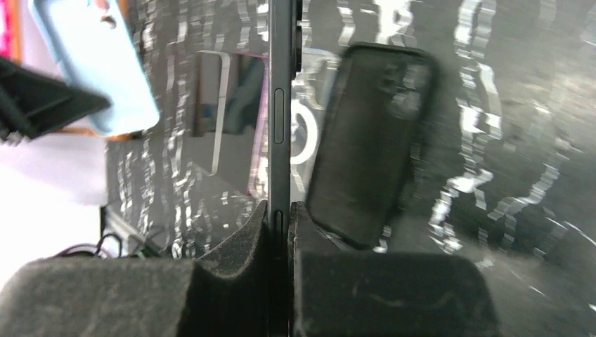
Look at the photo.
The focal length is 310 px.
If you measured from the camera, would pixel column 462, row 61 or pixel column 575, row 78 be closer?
pixel column 575, row 78

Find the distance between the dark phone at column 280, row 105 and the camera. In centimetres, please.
10

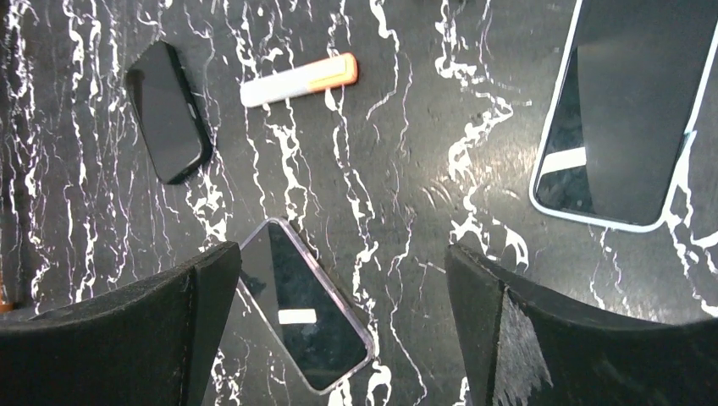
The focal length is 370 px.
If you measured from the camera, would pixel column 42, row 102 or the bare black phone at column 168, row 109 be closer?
bare black phone at column 168, row 109

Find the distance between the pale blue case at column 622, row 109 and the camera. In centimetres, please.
22

